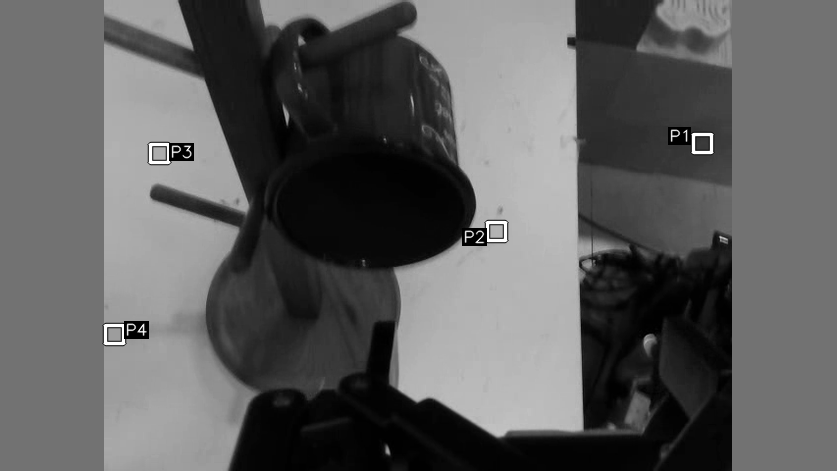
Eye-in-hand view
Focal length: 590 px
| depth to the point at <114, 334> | 461 mm |
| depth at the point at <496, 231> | 514 mm |
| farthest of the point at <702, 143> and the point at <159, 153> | The point at <702, 143> |
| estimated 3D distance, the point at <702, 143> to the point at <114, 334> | 1052 mm |
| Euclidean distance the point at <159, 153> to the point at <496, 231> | 309 mm |
